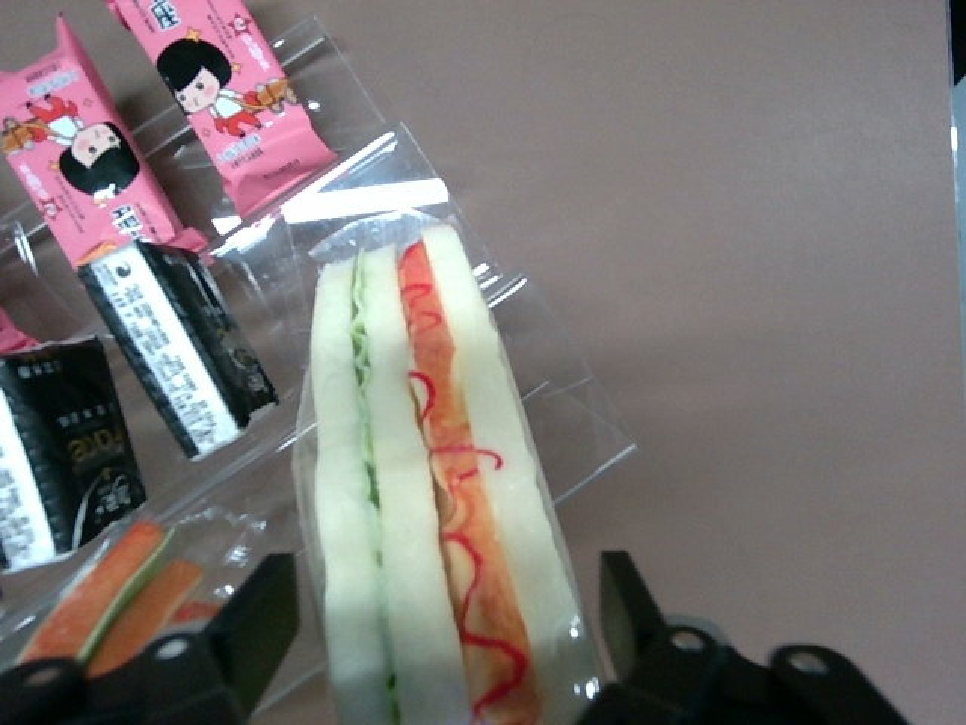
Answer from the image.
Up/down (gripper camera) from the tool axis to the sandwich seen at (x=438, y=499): up
